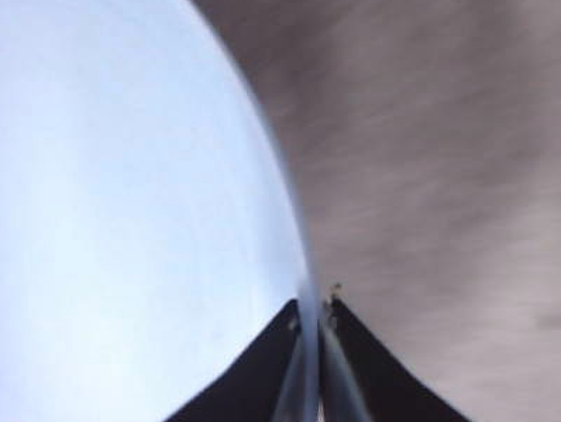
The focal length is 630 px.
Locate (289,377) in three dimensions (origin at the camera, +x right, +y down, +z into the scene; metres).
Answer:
(0.001, 0.025, 0.098)

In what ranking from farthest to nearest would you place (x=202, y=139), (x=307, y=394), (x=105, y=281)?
(x=105, y=281) > (x=202, y=139) > (x=307, y=394)

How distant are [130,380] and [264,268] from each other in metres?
0.06

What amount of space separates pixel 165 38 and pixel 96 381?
10.2 cm

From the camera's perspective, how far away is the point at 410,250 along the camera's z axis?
0.706 feet

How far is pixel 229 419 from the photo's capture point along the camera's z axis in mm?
85

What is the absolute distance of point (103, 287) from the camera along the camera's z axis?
18.3cm

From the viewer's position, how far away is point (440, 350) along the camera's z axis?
0.21m

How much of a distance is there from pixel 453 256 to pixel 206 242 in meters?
0.09

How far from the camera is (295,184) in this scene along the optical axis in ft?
0.75

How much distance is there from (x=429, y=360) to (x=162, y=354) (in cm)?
9.3

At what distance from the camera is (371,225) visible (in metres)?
0.22

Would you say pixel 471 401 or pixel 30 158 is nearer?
pixel 30 158

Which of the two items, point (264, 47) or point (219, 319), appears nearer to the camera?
point (219, 319)

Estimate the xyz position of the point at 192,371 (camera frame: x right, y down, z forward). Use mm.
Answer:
(-23, 42, 171)

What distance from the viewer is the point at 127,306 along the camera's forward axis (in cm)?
18.0

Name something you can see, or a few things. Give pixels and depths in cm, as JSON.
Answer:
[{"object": "plate", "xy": [65, 179], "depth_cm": 18.2}]

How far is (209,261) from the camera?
162 millimetres
